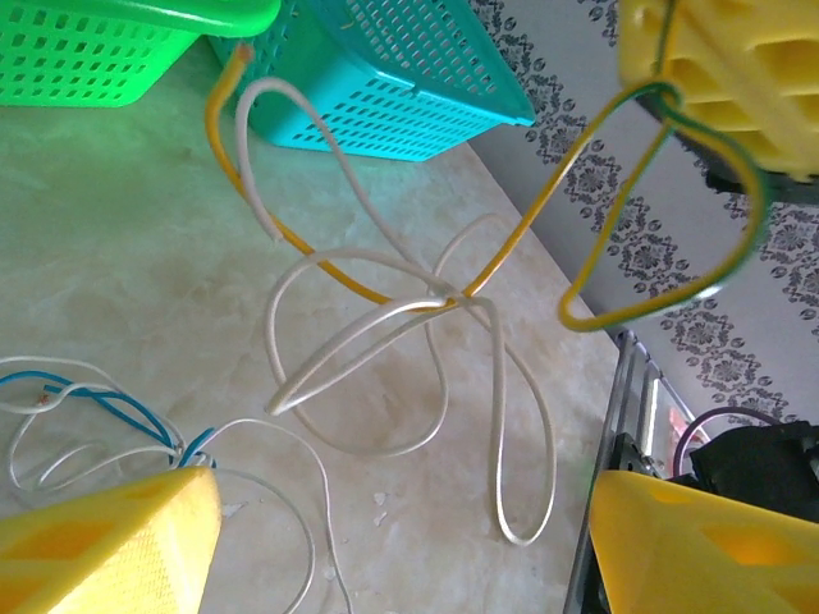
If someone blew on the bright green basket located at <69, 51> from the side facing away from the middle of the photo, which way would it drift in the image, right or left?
right
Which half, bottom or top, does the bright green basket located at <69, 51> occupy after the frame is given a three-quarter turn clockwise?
bottom
